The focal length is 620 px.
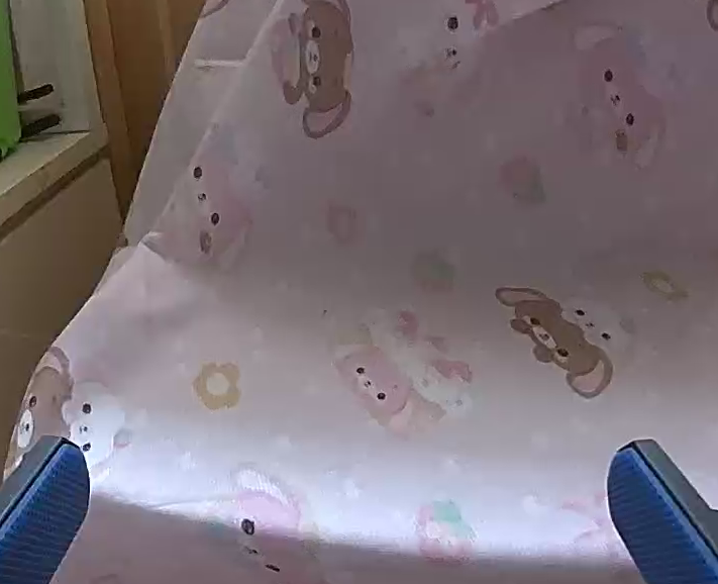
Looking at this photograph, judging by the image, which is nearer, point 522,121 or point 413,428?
point 413,428

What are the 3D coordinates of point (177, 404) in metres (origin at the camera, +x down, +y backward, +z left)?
(0.055, -0.287, 0.087)

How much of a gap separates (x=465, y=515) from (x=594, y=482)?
57 mm

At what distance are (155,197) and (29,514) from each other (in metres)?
0.38

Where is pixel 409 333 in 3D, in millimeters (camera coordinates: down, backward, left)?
(22, -328, -27)

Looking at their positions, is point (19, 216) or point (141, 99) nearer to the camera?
point (19, 216)

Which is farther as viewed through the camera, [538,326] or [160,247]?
[160,247]

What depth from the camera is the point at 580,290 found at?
35.4cm

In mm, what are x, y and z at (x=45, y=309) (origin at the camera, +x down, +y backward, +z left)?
(20, -560, 309)

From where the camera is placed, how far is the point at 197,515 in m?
0.23

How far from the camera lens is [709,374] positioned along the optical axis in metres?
0.28

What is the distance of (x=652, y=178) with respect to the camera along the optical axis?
0.35 metres

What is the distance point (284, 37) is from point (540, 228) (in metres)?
0.20

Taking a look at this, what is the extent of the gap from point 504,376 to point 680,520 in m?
0.22

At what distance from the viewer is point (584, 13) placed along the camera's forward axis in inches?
11.99

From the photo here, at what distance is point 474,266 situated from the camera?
0.38m

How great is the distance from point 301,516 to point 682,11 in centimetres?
32.5

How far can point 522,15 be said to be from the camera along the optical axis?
0.31m

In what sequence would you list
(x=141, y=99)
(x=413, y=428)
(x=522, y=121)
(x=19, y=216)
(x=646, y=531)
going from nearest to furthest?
(x=646, y=531), (x=413, y=428), (x=522, y=121), (x=19, y=216), (x=141, y=99)

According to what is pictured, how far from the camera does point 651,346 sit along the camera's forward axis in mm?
307

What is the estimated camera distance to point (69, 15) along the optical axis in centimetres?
54.9

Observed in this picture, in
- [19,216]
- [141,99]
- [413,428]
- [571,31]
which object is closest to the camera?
[413,428]

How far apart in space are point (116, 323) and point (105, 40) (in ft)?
1.88
